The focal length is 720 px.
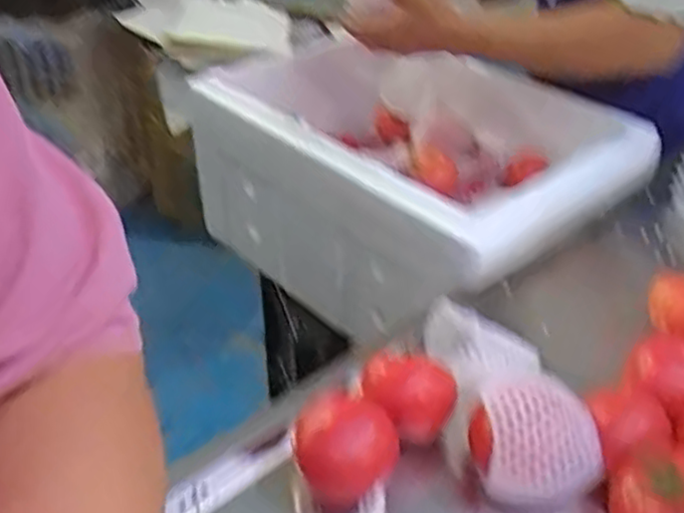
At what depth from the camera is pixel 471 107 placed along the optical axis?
3.394 feet

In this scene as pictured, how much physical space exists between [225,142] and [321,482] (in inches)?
24.52

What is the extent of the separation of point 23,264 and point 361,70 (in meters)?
0.914

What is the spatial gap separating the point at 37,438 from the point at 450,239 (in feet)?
1.518

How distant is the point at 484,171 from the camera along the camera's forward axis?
104.3 centimetres

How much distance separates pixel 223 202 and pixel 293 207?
0.592 ft

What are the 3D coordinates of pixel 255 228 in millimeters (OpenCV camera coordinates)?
(-122, -39, 1024)

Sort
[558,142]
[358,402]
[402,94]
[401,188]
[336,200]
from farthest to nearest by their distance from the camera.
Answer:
[402,94] > [558,142] > [336,200] > [401,188] > [358,402]

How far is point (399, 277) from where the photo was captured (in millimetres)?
800

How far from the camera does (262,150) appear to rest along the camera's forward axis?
0.930 m

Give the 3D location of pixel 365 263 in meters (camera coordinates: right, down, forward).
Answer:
(0.028, 0.008, 0.840)

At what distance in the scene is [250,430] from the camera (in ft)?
1.909

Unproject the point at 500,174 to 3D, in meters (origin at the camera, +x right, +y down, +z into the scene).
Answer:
(0.227, -0.117, 1.024)

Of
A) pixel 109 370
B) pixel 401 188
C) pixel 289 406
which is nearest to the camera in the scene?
pixel 109 370

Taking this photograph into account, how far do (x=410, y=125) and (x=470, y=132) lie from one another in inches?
4.16

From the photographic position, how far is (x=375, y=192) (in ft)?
2.542

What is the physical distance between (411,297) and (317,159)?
0.195 m

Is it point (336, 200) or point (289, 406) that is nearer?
point (289, 406)

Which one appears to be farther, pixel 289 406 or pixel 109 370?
pixel 289 406

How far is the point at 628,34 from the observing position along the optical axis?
0.888m

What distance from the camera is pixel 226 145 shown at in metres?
1.002

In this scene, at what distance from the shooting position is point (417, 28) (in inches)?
36.17
